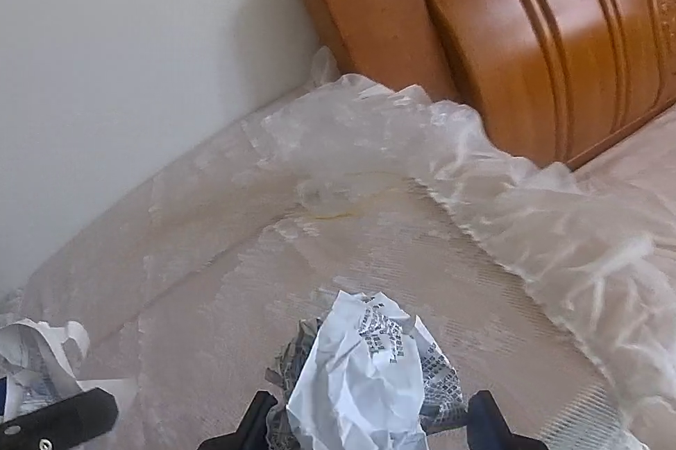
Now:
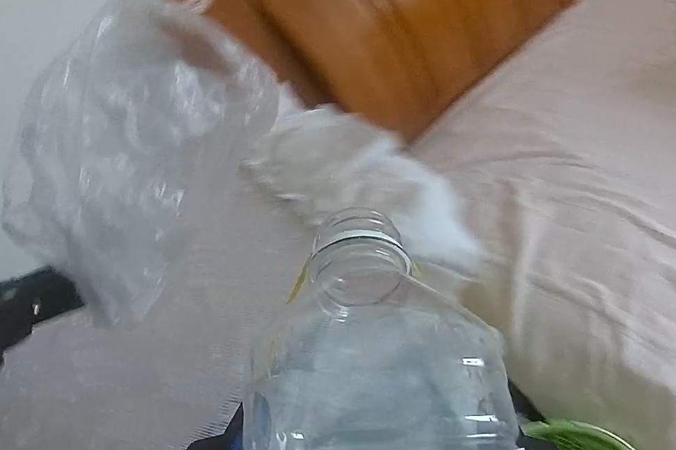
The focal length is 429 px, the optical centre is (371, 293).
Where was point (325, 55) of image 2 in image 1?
[487, 81]
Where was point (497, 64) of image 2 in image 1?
[628, 134]
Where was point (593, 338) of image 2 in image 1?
out of view
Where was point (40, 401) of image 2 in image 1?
hidden
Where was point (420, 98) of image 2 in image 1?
[557, 152]
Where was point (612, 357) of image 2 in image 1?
out of view
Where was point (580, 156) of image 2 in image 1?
out of view
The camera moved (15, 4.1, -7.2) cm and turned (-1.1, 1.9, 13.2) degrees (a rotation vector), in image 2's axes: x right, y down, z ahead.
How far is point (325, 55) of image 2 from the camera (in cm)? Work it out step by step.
In image 1: (487, 81)
Lens distortion: too large to triangulate
Depth by eye ≈ 62.1 cm
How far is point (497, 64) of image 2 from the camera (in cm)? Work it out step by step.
In image 1: (628, 134)
Lens distortion: too large to triangulate
Depth by eye ≈ 83.8 cm
